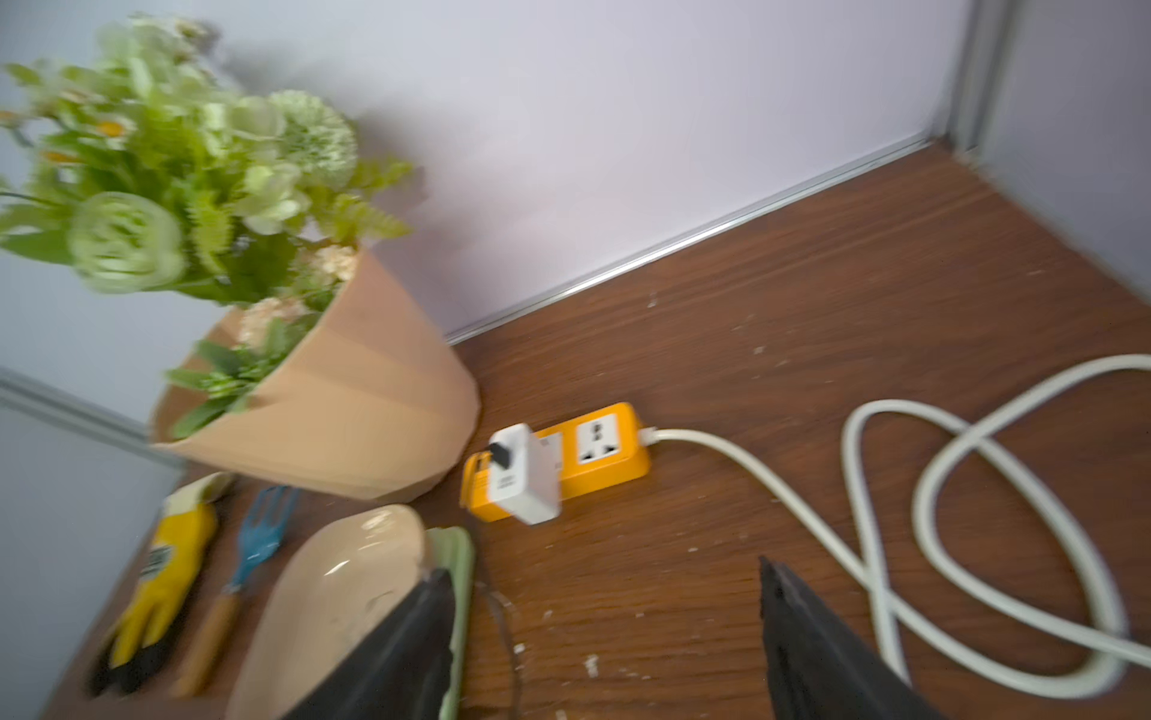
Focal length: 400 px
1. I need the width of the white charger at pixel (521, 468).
54 mm
